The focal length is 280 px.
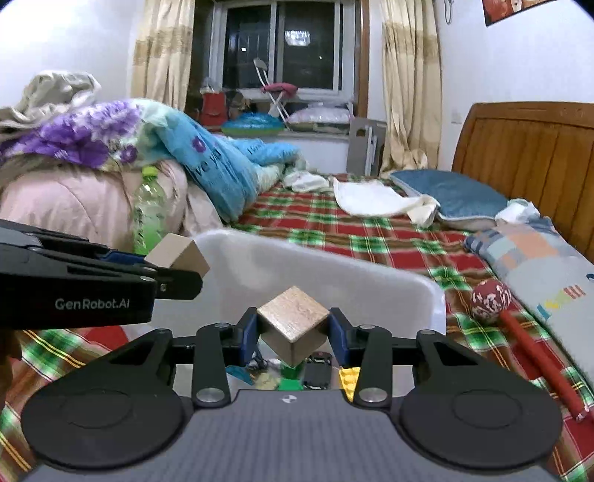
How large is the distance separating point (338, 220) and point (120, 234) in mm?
572

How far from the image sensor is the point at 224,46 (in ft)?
7.14

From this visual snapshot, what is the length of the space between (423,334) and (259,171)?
105.6 centimetres

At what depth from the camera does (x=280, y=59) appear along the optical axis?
2.21m

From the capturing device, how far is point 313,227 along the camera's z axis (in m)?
0.72

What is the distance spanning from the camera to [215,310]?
341 mm

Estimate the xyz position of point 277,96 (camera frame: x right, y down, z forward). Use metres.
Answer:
(-0.133, -1.331, 2.162)

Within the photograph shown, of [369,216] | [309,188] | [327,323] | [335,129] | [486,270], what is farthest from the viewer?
[335,129]

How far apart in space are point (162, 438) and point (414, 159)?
1795mm

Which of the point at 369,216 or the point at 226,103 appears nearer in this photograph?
the point at 369,216

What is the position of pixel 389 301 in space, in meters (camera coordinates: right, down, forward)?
(0.092, 0.050, 0.250)

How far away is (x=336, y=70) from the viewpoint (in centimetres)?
219.6

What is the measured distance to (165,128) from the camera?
0.46 metres

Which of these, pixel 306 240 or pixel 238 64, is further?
pixel 238 64

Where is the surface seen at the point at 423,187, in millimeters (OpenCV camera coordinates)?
(505, -240, 976)

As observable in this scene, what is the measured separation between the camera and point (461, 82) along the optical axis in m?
1.28

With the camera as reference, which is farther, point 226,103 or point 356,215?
point 226,103

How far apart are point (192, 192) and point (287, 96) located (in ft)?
6.78

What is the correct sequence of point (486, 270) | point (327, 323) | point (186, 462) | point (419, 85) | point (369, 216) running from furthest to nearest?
point (419, 85) > point (369, 216) > point (486, 270) > point (327, 323) > point (186, 462)

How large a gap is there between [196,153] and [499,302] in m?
0.62

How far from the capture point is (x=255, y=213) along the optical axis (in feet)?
2.68

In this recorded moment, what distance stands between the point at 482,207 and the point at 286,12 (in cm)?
260.8

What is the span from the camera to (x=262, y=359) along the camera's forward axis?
30.2 centimetres
